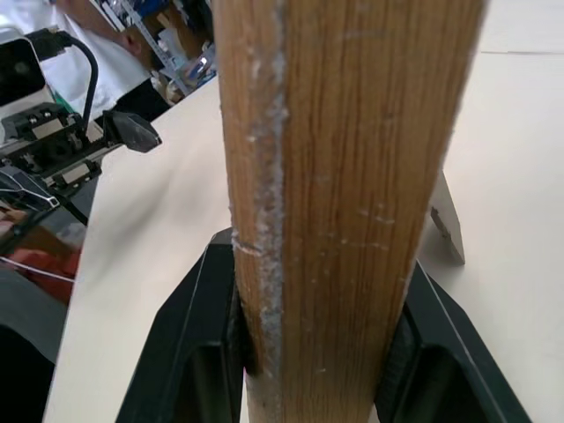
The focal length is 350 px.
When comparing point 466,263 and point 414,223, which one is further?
point 466,263

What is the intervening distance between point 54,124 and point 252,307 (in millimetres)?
265

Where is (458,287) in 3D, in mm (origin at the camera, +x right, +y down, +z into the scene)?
(83, 35, 159)

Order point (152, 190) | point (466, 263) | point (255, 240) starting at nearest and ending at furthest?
point (255, 240), point (466, 263), point (152, 190)

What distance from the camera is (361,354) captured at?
63 mm

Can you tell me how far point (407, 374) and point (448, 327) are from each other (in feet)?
0.034

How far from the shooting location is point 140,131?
283 millimetres

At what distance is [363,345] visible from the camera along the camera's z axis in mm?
62

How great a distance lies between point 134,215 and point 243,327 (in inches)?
14.41

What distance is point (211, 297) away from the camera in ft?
0.205

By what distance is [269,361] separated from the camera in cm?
6.3

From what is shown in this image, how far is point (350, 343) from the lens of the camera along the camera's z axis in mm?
61

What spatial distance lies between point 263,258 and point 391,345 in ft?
0.098

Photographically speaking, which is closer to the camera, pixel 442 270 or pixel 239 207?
pixel 239 207

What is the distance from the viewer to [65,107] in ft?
0.840

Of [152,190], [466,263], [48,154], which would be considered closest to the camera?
[466,263]

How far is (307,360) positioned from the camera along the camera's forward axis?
0.205 feet

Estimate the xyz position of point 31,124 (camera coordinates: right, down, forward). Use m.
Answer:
(-0.175, -0.062, 0.244)

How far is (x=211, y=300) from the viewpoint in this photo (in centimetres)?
6.2

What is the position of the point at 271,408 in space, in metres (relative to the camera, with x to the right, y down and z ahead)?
(-0.001, 0.039, 0.068)

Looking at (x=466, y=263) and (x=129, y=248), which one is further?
(x=129, y=248)

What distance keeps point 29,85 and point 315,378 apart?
10.60 inches
